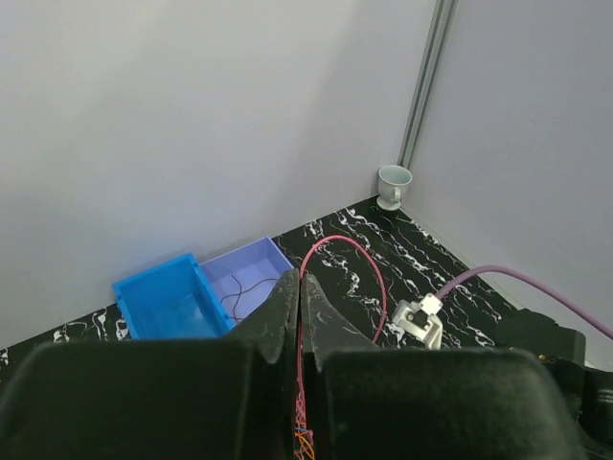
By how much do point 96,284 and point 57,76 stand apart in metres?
0.394

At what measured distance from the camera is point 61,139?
52.0 centimetres

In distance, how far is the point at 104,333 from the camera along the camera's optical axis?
2.362 ft

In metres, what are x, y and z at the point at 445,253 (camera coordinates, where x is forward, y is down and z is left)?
(0.904, 0.048, -0.335)

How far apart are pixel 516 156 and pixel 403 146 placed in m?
0.297

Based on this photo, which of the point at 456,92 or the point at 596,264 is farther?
the point at 456,92

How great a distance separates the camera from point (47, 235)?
59.6 cm

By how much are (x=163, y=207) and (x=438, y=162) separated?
63.6 cm

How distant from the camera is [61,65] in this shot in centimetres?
46.7

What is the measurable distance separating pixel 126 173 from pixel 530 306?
849mm

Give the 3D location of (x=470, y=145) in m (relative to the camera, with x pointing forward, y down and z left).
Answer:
(0.812, -0.193, -0.356)

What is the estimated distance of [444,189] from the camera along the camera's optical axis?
91.8 cm

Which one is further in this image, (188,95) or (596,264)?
(596,264)

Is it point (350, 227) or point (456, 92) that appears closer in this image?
point (456, 92)

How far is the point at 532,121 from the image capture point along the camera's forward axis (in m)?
0.685

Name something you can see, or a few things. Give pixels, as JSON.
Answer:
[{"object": "red cable", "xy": [335, 238]}]

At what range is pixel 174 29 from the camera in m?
0.513

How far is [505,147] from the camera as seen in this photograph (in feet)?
2.445
